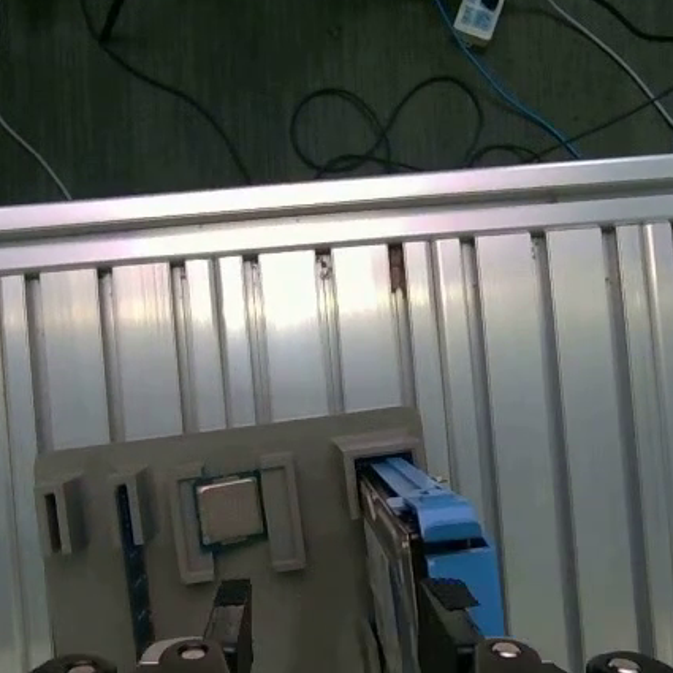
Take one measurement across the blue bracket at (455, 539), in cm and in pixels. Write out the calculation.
Physical size ≈ 1.9 cm
Edge pixels: (425, 556), (480, 526)
Apparent size = sqrt((480 - 425)^2 + (556 - 526)^2) = 63 px
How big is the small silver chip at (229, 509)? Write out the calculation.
Physical size ≈ 3.2 cm
Edge pixels: (198, 515), (260, 505)
Apparent size = sqrt((260 - 198)^2 + (515 - 505)^2) = 63 px
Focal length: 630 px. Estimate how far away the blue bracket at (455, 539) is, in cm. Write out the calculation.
Distance from the camera = focal length * physical size / apparent size = 630 * 1.9 / 63 = 19.0 cm
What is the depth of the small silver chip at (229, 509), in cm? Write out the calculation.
Distance from the camera = focal length * physical size / apparent size = 630 * 3.2 / 63 = 32.0 cm
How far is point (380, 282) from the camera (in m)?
0.346
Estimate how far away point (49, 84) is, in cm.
119.3
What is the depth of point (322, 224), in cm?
34.5
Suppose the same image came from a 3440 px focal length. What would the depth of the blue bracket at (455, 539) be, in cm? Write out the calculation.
Distance from the camera = focal length * physical size / apparent size = 3440 * 1.9 / 63 = 103.7 cm
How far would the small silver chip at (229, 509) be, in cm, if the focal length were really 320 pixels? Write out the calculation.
Distance from the camera = focal length * physical size / apparent size = 320 * 3.2 / 63 = 16.3 cm
